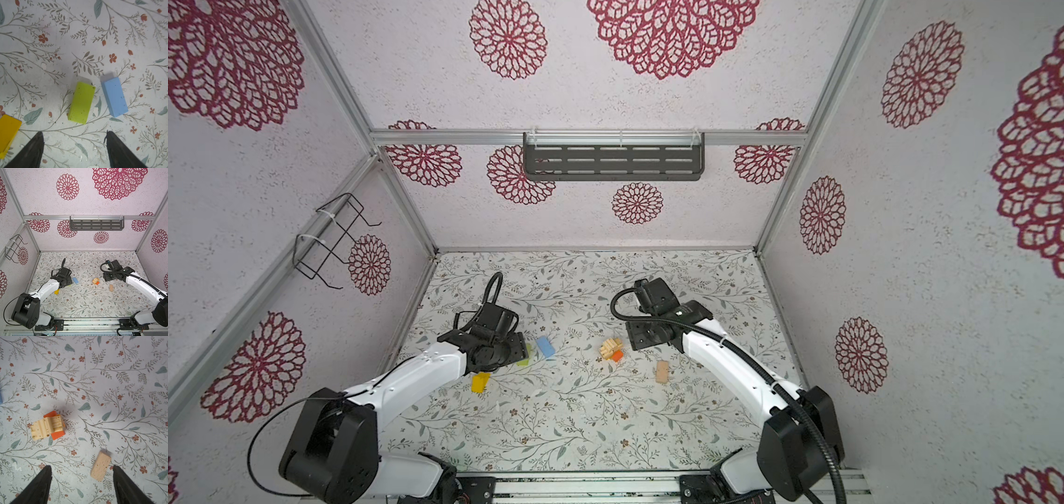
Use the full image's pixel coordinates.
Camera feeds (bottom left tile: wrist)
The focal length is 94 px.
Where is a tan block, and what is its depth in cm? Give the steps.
Position in the image: (100, 468)
Opposite edges: (95, 478), (106, 454)
Apparent size = sqrt((106 - 95)^2 + (478 - 454)^2) = 26 px
Actual size ≈ 6.1 cm
Depth = focal length * actual size / apparent size = 94 * 6.1 / 26 = 22.1 cm
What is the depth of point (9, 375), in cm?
26.3
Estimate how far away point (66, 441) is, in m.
0.247
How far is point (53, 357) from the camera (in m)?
0.263
